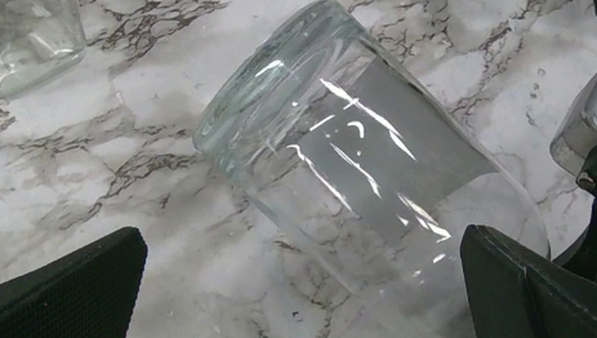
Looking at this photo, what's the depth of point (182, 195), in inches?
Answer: 11.1 in
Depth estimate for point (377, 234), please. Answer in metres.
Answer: 0.217 m
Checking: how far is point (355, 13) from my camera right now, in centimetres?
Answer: 33.0 cm
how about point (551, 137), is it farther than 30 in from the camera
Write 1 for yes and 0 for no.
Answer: 0
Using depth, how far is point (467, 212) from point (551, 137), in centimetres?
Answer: 16.7 cm
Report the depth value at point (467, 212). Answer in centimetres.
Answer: 21.7 cm
